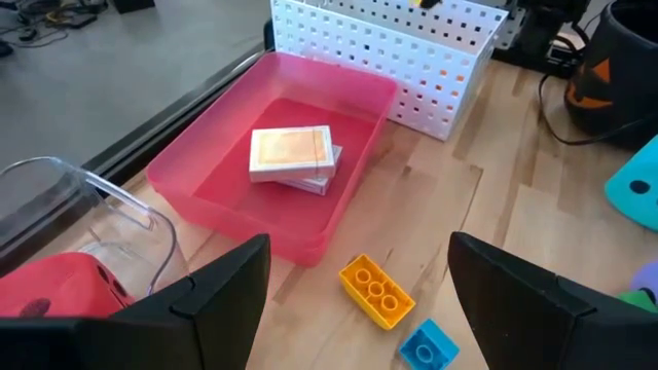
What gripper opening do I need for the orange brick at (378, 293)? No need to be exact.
4 centimetres
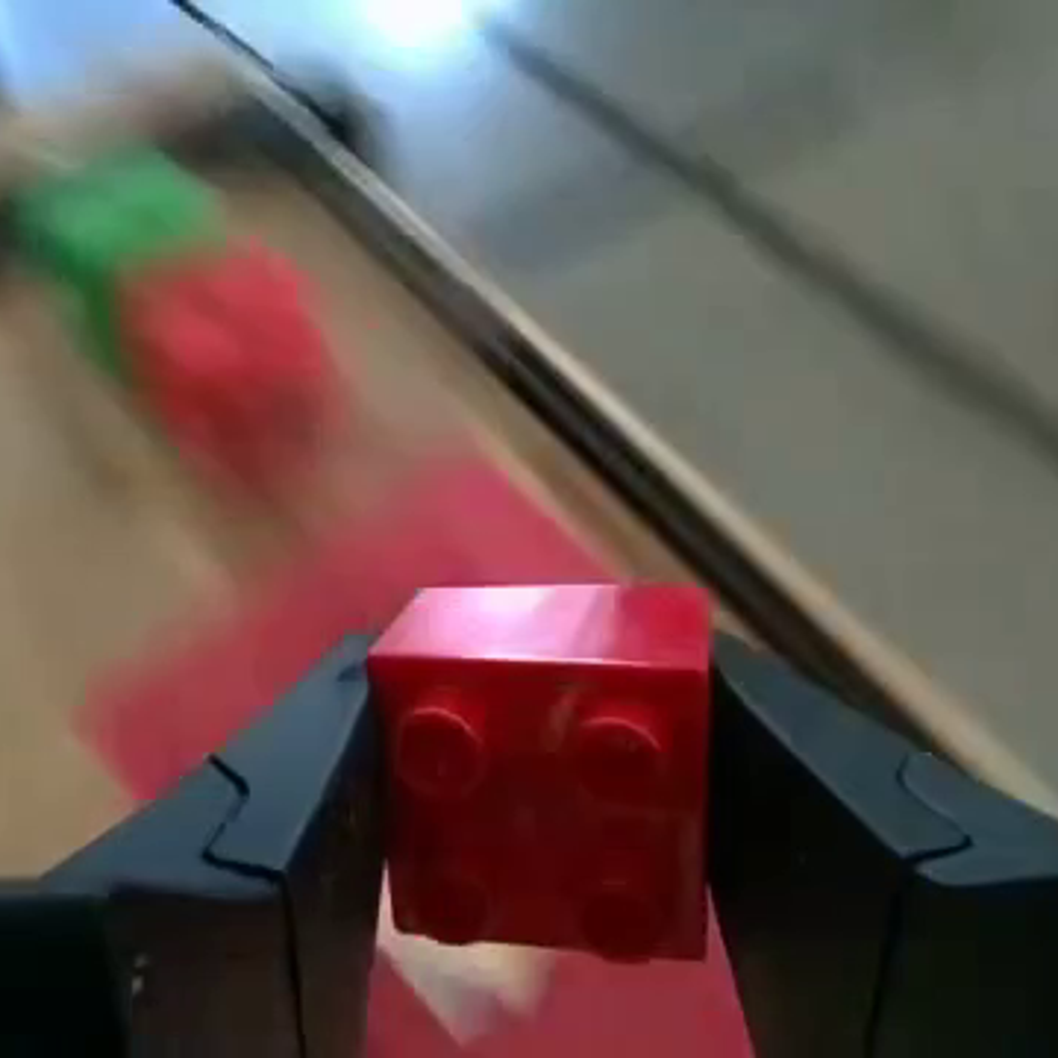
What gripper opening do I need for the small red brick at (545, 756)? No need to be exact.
3 centimetres
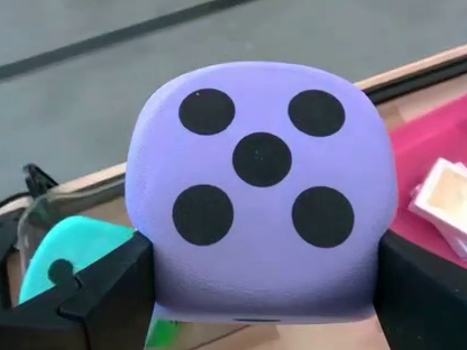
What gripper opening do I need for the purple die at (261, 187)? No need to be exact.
7 centimetres
